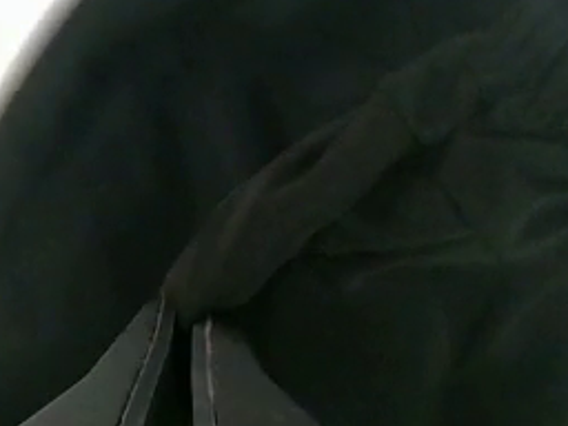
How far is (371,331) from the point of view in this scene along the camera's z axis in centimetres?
22.7

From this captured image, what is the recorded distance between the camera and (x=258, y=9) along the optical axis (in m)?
0.241

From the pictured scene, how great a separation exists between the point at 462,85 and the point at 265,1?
0.059 meters

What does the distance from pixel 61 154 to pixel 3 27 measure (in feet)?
0.222

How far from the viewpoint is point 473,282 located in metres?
0.226

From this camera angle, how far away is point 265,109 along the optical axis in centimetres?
24.1

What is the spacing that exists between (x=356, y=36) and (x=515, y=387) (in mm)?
101

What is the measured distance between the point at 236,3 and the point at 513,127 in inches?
3.20

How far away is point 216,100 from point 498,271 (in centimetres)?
8.8

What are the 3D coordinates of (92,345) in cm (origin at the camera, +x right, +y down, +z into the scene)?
(-5.9, 4.1, 26.7)

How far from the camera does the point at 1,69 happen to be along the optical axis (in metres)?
0.304

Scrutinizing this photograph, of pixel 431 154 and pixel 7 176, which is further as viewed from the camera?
pixel 7 176

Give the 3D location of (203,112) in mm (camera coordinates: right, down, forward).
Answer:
(-23, -28, 246)

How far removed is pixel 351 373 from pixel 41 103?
122 millimetres

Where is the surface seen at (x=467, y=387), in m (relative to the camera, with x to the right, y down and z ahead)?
(0.047, 0.045, 0.230)

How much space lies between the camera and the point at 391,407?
229mm

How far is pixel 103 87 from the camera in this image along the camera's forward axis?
25.3cm

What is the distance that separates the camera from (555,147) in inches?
8.78

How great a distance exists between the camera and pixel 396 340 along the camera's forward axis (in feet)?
0.744
